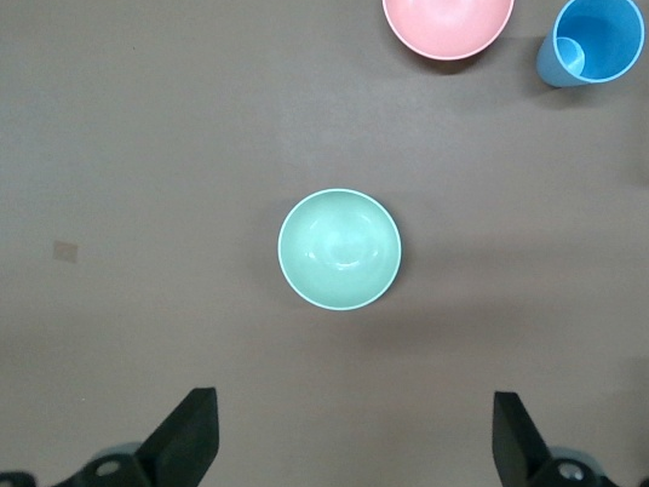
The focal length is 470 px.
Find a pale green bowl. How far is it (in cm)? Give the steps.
Location: (340, 241)
Opposite edges: (279, 249), (400, 249)
Size in pixels = 400 - 279 = 121 px
Real size: about 13.5 cm
Distance = focal length * real size / size in pixels = 470 * 13.5 / 121 = 52.4 cm
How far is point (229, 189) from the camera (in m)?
0.559
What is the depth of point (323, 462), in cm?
60.1
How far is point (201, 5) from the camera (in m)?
0.531
